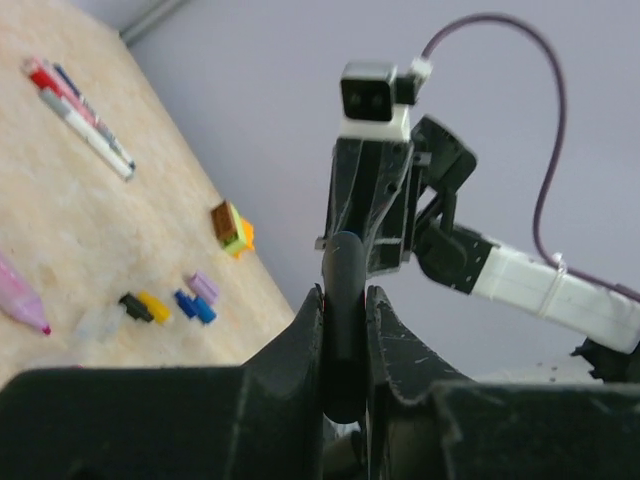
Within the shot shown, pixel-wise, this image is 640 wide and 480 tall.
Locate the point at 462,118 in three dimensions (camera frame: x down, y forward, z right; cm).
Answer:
(-21.0, 73.0, 24.7)

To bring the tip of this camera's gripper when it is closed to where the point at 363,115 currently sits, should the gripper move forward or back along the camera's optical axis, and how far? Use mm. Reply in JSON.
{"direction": "forward", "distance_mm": 201}

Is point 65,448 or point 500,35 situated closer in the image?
point 65,448

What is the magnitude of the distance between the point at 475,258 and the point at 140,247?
35.1 centimetres

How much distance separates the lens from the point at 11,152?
393 millimetres

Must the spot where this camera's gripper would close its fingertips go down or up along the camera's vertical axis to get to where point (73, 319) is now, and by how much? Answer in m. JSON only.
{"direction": "down", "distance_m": 0.043}

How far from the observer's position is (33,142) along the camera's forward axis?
42.4 centimetres

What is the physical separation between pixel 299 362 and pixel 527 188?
2.422ft

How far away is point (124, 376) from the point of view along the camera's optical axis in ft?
0.120

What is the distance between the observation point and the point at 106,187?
486mm

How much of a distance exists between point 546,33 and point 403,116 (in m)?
0.521

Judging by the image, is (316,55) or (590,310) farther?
(316,55)

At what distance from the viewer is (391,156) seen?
0.325 meters

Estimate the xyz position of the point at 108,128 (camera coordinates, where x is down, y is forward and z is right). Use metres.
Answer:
(-0.142, 0.566, -0.268)

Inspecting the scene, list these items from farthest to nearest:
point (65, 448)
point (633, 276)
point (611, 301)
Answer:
point (633, 276) > point (611, 301) > point (65, 448)

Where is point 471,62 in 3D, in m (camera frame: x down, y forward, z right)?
(-0.303, 0.719, 0.259)

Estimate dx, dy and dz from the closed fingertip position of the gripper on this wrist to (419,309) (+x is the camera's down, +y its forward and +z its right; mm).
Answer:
(109, 641, 175)

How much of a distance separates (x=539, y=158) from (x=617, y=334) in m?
0.385

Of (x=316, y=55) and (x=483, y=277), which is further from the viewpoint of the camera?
(x=316, y=55)

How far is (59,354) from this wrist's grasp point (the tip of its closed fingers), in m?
0.264

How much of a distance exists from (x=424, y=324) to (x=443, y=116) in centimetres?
37.6

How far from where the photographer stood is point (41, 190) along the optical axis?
1.306ft

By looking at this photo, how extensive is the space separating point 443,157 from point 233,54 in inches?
22.06

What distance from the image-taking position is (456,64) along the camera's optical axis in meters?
0.725

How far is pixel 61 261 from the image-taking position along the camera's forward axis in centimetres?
37.1

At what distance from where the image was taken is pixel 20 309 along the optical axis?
301mm

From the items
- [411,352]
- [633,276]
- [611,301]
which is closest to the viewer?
[411,352]
